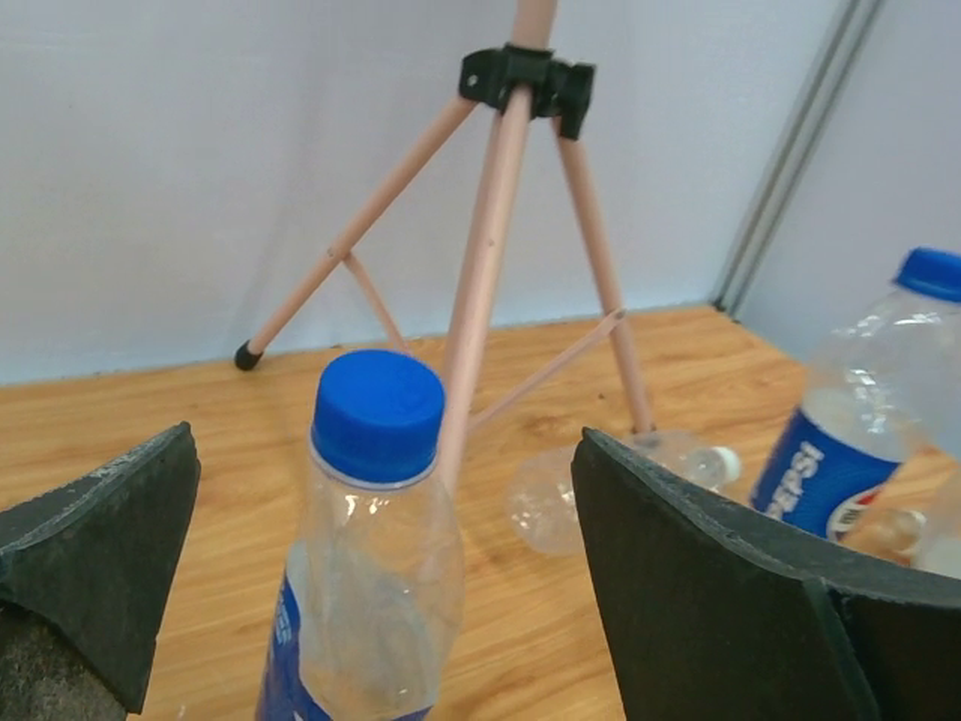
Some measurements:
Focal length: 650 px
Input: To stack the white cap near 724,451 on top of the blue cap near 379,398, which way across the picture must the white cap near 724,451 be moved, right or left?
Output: left
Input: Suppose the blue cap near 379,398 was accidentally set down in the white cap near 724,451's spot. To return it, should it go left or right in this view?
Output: left
